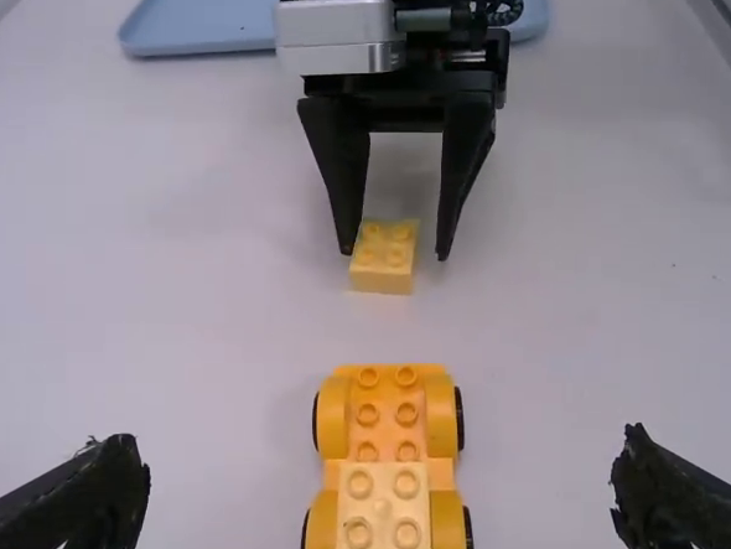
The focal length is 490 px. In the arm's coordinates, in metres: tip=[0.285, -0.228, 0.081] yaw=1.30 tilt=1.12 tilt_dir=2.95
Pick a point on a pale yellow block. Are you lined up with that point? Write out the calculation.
Pale yellow block: at (388, 547)
Spot straight below the gripper: (416, 541)
Gap right in the image ≈ -0.009 m
Gap up in the image ≈ -0.001 m
Image right, in the arm's axes = (cos(yaw), sin(yaw)) = (cos(1.30), sin(1.30)) = (0.267, 0.964)
Image up, in the arm's axes = (-sin(yaw), cos(yaw)) = (-0.964, 0.267)
Move = gap right * image right + gap up * image up = -0.009 * (0.267, 0.964) + (-0.001) * (-0.964, 0.267) = (-0.001, -0.009) m
Target = tip + move = (0.285, -0.228) + (-0.001, -0.009) = (0.284, -0.237) m
Length of the move = sqrt((-0.001)^2 + (-0.009)^2) = 0.009 m
Lined up (within 0.02 m)? 0.009 < 0.02, so yes
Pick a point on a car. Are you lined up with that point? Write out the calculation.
Car: at (385, 482)
Spot straight below the gripper: (416, 541)
Gap right in the image ≈ -0.009 m
Gap up in the image ≈ 0.019 m
Image right, in the arm's axes = (cos(yaw), sin(yaw)) = (cos(1.30), sin(1.30)) = (0.267, 0.964)
Image up, in the arm's axes = (-sin(yaw), cos(yaw)) = (-0.964, 0.267)
Move = gap right * image right + gap up * image up = -0.009 * (0.267, 0.964) + 0.019 * (-0.964, 0.267) = (-0.021, -0.004) m
Target = tip + move = (0.285, -0.228) + (-0.021, -0.004) = (0.264, -0.232) m
Length of the move = sqrt((-0.021)^2 + (-0.004)^2) = 0.021 m
Lined up (within 0.02 m)? 0.021 >= 0.02, so no
